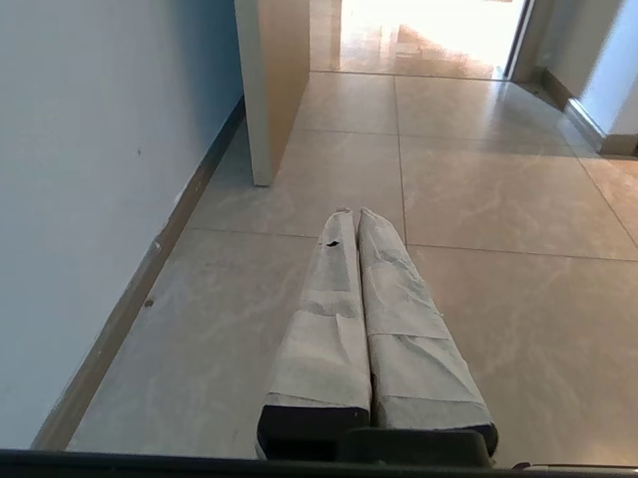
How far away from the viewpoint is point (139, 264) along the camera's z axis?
3.118 feet

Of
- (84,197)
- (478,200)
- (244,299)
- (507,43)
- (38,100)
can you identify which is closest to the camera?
(38,100)

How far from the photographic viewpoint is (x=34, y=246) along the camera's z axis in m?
0.623

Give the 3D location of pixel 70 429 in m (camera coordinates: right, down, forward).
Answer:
(-0.420, 0.323, 0.715)

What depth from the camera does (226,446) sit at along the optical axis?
0.731m

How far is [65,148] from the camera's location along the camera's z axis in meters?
0.680

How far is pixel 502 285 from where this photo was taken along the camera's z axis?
1035 mm

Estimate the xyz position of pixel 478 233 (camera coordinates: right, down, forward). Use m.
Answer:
(0.435, -0.015, 1.182)

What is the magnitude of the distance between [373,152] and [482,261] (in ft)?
1.943

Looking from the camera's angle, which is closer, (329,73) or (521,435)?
(521,435)

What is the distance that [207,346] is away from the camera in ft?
2.914

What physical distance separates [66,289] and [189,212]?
542 millimetres

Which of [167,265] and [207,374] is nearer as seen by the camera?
[207,374]

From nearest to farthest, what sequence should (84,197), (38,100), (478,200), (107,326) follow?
(38,100) → (84,197) → (107,326) → (478,200)

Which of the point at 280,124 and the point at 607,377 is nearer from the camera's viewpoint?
the point at 607,377

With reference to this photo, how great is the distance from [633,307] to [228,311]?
0.924 metres

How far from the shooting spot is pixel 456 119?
5.655 feet

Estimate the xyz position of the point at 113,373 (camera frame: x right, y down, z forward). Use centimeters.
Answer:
(-40.2, 26.3, 83.1)

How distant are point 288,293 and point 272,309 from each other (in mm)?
58

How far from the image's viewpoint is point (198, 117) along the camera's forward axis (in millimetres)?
1268

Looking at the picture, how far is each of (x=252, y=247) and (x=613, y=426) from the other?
84.8 cm

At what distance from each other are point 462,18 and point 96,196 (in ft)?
9.363

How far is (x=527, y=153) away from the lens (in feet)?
5.008
